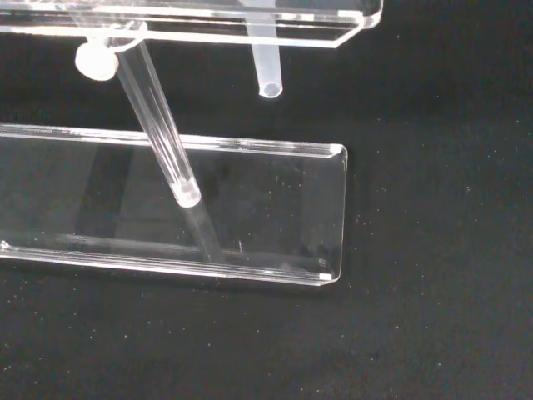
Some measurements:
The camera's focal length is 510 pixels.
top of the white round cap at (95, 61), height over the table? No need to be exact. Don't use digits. One hundred fifty-eight millimetres
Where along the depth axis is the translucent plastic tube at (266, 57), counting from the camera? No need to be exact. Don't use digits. Two hundred three millimetres
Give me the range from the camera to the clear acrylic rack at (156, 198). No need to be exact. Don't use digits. Three hundred thirty-one millimetres
